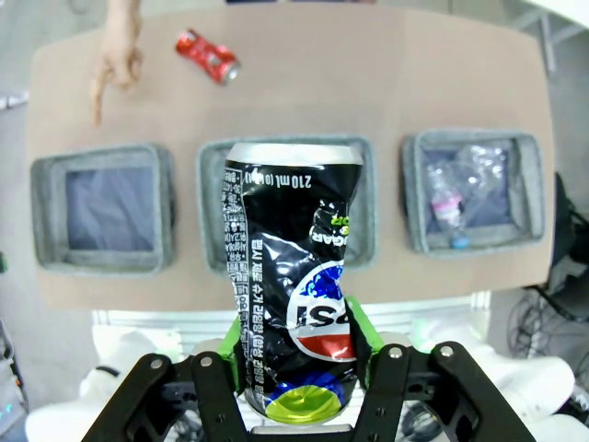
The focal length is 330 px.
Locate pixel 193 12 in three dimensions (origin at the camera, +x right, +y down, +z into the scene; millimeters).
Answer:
(-193, -428, 550)

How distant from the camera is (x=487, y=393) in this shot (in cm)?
8.0

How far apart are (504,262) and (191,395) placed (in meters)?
0.730

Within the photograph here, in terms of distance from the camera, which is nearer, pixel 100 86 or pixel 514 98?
pixel 100 86

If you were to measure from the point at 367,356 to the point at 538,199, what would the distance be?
0.642m

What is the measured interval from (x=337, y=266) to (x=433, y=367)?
47mm

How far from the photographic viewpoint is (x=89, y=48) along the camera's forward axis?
1.802 feet

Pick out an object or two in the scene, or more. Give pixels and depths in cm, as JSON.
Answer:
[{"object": "dented dark multicoloured drink can", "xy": [289, 303], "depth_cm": 10.9}, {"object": "crushed red can", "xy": [207, 55], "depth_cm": 52.9}]

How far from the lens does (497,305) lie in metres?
1.620

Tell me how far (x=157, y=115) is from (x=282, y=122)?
235 mm

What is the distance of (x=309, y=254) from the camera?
10.6 cm

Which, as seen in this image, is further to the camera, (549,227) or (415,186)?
(549,227)

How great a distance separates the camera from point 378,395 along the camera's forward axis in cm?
8.5

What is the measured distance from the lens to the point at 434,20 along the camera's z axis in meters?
0.564

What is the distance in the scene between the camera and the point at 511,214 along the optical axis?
60.6 cm

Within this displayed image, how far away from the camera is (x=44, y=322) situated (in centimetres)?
157.0

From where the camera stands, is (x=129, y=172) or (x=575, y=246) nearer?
(x=129, y=172)

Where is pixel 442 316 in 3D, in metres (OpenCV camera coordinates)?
(0.389, 0.224, 0.793)
